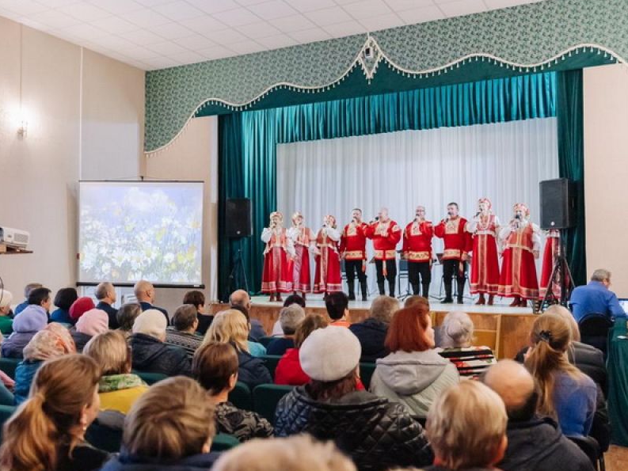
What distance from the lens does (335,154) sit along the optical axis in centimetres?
1042

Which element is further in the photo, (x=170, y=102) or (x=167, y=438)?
(x=170, y=102)

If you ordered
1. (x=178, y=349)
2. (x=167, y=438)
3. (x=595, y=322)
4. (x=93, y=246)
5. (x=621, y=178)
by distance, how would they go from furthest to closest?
(x=93, y=246)
(x=621, y=178)
(x=595, y=322)
(x=178, y=349)
(x=167, y=438)

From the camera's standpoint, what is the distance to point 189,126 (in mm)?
9673

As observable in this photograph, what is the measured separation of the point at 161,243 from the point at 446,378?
661 cm

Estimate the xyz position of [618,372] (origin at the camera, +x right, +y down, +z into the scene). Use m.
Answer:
(2.08, 0.94, 4.77)

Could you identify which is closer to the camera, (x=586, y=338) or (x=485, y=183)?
(x=586, y=338)

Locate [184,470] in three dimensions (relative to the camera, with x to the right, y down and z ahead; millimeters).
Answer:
(-253, 460, 1343)

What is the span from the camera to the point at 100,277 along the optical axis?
8.69m

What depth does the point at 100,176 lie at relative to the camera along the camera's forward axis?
910 cm

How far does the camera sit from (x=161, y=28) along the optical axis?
8.22 m

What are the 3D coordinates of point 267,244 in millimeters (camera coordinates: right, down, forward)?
(-631, 117, 9246)

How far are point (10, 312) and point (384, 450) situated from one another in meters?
4.49

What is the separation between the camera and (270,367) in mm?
3642

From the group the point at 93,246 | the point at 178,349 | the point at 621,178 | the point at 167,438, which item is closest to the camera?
the point at 167,438

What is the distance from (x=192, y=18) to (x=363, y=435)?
269 inches

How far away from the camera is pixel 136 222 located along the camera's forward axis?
8.81 m

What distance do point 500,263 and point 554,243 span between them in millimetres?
875

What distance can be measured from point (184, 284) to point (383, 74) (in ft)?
11.9

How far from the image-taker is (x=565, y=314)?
10.9ft

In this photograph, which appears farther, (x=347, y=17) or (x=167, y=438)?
(x=347, y=17)

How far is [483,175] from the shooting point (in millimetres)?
9496

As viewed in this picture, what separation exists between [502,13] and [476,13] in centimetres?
29
